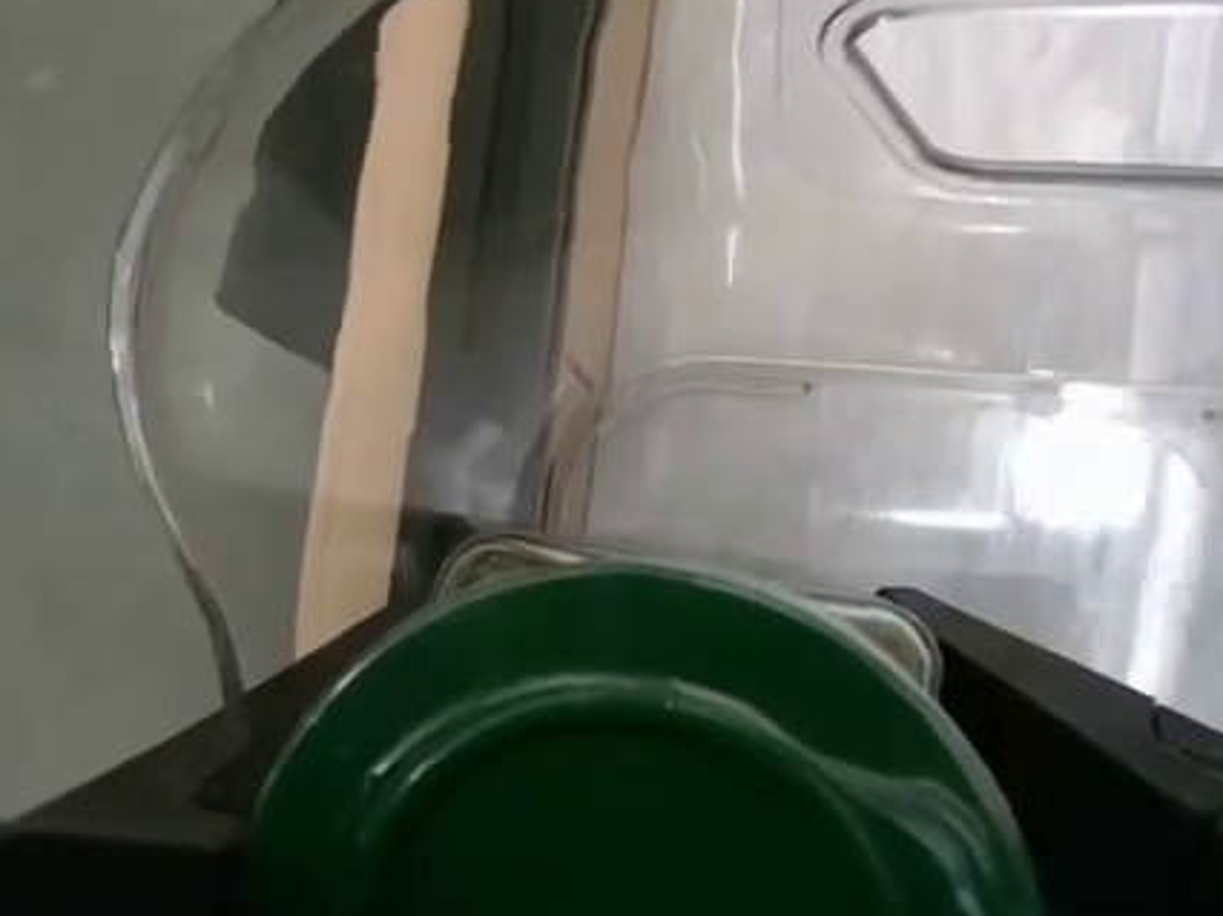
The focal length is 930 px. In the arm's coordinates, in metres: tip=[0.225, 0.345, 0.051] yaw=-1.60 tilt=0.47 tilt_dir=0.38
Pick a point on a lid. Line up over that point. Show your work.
Lid: at (624, 773)
Where the gripper would land: (665, 625)
Offset right in the picture ≈ 0.004 m
Offset up in the picture ≈ -0.005 m
Picture right, in the arm's axes = (cos(yaw), sin(yaw)) = (cos(-1.60), sin(-1.60)) = (-0.029, -1.000)
Picture up, in the arm's axes = (-sin(yaw), cos(yaw)) = (1.000, -0.029)
Move = offset right × picture right + offset up × picture up = 0.004 × (-0.029, -1.000) + (-0.005) × (1.000, -0.029) = (-0.005, -0.004) m
Target = tip + move = (0.225, 0.345) + (-0.005, -0.004) = (0.220, 0.341) m
Length of the move = √((-0.005)² + (-0.004)²) = 0.006 m
Lined up to begin with (within 0.02 m)? 0.006 < 0.02, so yes
